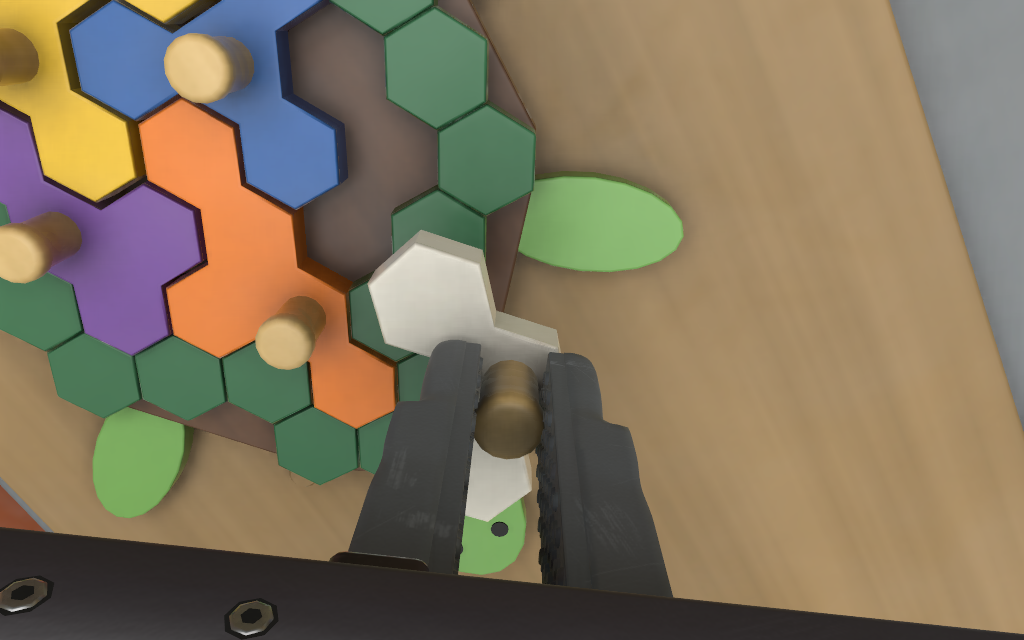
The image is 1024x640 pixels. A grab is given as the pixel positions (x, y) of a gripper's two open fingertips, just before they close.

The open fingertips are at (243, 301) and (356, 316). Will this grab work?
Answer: Yes

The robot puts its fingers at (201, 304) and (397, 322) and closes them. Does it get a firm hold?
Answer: Yes

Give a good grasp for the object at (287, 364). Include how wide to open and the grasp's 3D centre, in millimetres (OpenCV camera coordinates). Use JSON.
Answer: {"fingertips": [[242, 283], [357, 354]], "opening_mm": 37, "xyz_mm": [-59, 0, 201]}

